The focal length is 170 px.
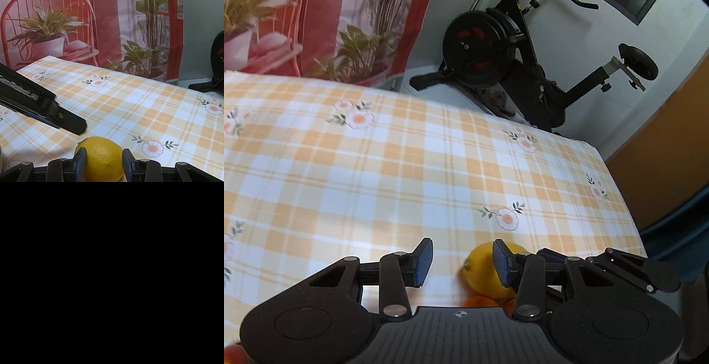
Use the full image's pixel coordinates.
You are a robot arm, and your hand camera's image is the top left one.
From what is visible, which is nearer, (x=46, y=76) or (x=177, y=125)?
(x=177, y=125)

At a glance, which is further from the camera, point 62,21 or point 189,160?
point 62,21

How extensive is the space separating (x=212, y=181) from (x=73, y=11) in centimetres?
72.5

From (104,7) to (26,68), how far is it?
0.42 meters

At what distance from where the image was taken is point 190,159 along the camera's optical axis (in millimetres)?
198

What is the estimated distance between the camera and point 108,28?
736 millimetres

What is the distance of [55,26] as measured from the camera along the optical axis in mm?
645

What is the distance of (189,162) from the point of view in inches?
7.63

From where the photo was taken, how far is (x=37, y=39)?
0.64m

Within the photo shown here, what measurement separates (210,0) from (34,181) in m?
1.52

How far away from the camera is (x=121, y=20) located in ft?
2.42

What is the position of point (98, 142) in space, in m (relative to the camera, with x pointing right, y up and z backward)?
(-0.012, -0.046, -0.148)

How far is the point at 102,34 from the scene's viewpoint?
742 millimetres

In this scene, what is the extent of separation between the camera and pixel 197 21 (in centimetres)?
113.5

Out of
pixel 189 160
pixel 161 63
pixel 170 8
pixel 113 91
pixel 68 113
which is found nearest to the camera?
pixel 68 113

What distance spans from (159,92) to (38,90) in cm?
28.4

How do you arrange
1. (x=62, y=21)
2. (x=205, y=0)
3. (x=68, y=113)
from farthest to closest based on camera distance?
(x=205, y=0) > (x=62, y=21) > (x=68, y=113)

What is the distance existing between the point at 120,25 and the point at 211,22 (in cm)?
92.8

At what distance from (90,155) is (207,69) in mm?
1517

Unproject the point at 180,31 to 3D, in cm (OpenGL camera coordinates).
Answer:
(37.9, 34.1, -84.8)

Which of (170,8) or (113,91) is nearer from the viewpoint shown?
(113,91)

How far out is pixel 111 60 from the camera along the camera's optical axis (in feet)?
2.69

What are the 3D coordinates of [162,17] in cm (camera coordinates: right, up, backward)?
(25.6, 38.1, -78.3)
